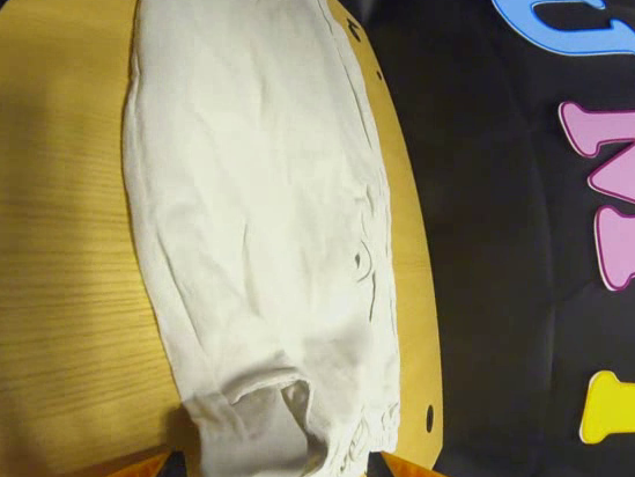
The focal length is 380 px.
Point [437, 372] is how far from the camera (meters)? approx. 0.697 m
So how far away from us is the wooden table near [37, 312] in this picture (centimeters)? approx. 10.5 cm
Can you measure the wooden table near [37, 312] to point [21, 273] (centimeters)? approx. 1.8 cm
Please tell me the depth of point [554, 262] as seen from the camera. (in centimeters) approx. 63.0 cm
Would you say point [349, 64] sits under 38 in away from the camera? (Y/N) Y
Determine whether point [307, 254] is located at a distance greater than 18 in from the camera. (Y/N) N
